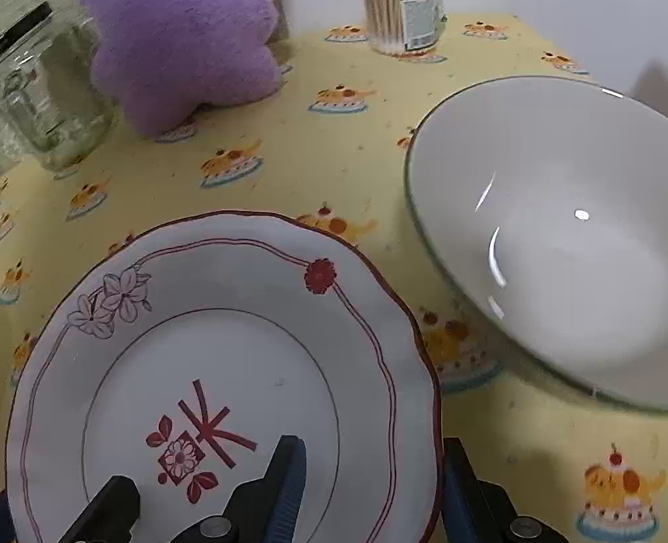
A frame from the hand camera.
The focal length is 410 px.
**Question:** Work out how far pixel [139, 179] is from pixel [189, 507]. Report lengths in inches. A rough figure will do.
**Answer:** 8 inches

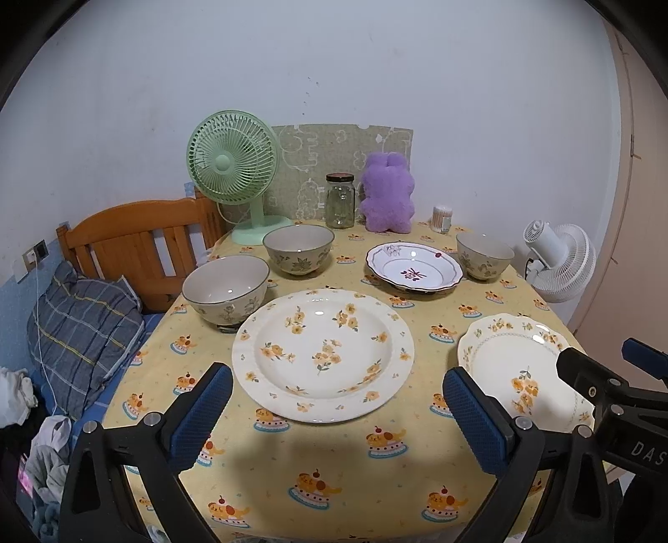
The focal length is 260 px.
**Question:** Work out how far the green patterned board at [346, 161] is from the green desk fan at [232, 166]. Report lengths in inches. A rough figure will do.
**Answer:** 13 inches

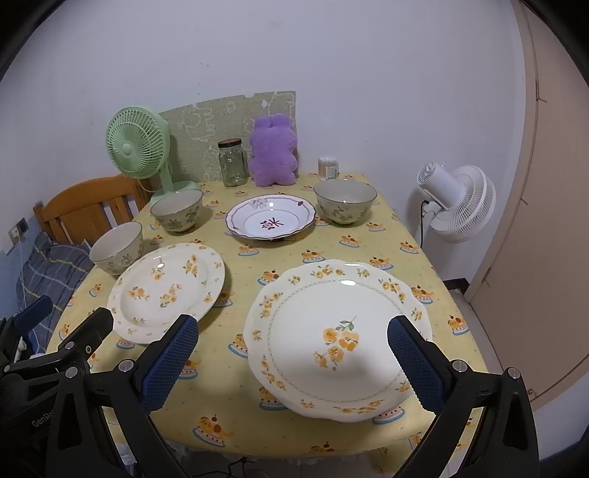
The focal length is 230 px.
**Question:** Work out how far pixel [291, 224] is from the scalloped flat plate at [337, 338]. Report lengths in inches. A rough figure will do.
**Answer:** 10 inches

